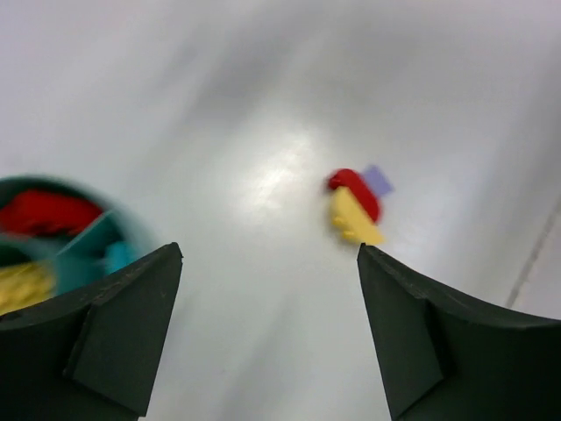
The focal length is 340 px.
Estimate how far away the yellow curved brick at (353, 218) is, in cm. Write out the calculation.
True span ≈ 2.7 cm
Edges: (340, 229), (364, 211)
Span in pixels = sqrt((364 - 340)^2 + (229 - 211)^2) = 30 px
Distance from the camera = focal length * true span / span in pixels = 340 * 2.7 / 30 = 30.6 cm
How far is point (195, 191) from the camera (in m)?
0.329
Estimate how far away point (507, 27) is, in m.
0.398
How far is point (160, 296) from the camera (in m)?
0.129
